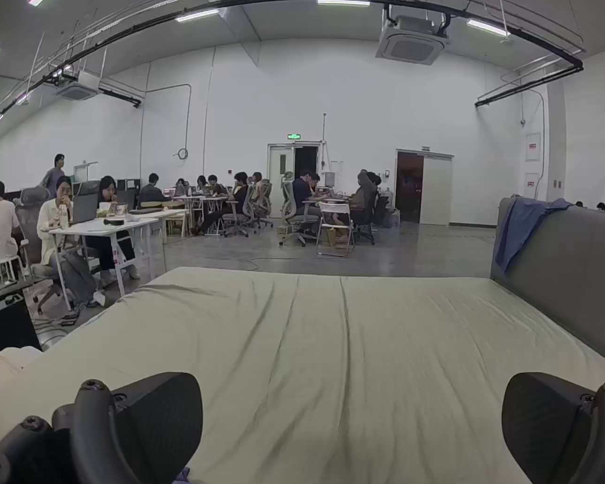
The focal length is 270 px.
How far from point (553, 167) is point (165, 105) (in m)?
11.660

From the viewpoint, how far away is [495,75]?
18.374 feet

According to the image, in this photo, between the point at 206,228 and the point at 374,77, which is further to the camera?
the point at 374,77

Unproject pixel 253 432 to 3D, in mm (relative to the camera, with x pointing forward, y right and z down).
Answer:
(486, -124, 412)

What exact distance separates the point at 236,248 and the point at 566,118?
9.251 meters

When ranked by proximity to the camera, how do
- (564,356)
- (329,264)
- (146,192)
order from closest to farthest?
(564,356), (329,264), (146,192)

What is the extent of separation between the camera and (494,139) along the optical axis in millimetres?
6130

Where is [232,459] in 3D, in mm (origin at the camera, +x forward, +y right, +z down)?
(411, -161, 429)

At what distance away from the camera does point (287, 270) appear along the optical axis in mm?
3252

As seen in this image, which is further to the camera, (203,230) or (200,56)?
(200,56)

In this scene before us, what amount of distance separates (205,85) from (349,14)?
4561 millimetres

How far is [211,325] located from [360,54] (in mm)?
7926

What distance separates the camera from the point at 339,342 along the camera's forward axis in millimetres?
838

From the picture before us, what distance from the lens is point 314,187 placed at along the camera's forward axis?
4.728 m

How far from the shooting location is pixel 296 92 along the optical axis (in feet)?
21.988

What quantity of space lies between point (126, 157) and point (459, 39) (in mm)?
10671

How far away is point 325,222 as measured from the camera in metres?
4.046

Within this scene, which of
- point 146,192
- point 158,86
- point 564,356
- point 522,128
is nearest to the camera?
point 564,356

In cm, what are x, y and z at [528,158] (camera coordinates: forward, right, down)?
(577.2, 665.7, -260.7)

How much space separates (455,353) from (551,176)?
7844 millimetres

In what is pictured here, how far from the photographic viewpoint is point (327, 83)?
21.454 ft

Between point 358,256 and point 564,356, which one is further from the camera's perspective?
point 358,256

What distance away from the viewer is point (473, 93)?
5923 mm
